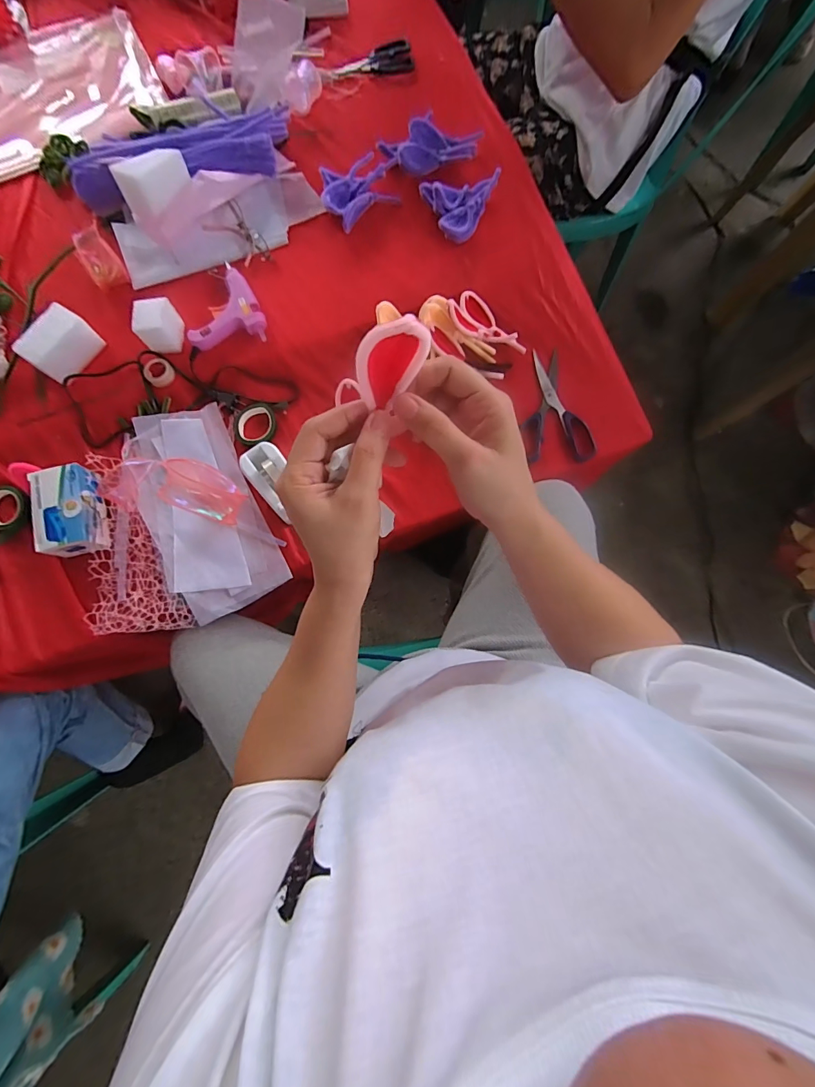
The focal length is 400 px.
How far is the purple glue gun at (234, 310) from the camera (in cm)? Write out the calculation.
Edge pixels: (227, 264), (227, 338)
Real span across the line of sight: about 10.7 cm
Apparent span = 338 - 264 = 74 px
Depth = focal length * real span / apparent span = 400 * 10.7 / 74 = 57.8 cm
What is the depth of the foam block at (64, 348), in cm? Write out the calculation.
Edge pixels: (83, 319), (35, 368)
Real span across the line of sight: about 9.4 cm
Apparent span = sqrt((83 - 35)^2 + (368 - 319)^2) = 69 px
Depth = focal length * real span / apparent span = 400 * 9.4 / 69 = 54.5 cm
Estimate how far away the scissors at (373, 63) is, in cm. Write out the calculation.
Edge pixels: (330, 71), (413, 58)
Real span across the line of sight: about 14.5 cm
Apparent span = sqrt((413 - 330)^2 + (71 - 58)^2) = 84 px
Depth = focal length * real span / apparent span = 400 * 14.5 / 84 = 69.0 cm
